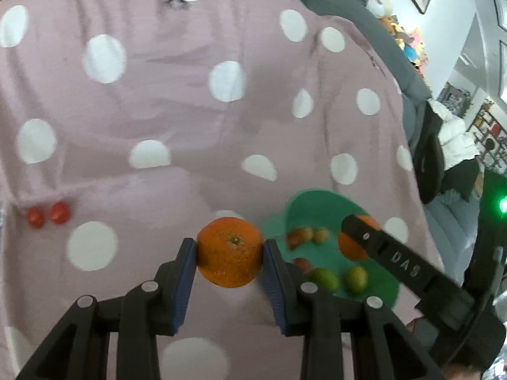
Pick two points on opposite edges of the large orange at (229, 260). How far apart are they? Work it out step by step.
Real size ≈ 3.9 cm
Opposite edges: (229, 217), (229, 287)
Size in the image = 287 - 217 = 70 px
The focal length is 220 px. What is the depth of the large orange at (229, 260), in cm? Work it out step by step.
Depth = focal length · real size / size in the image = 220 · 3.9 / 70 = 12.3 cm
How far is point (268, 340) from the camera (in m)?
0.191
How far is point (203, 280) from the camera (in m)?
0.238
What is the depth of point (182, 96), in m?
0.314
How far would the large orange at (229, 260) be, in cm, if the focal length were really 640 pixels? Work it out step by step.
Depth = focal length · real size / size in the image = 640 · 3.9 / 70 = 35.7 cm
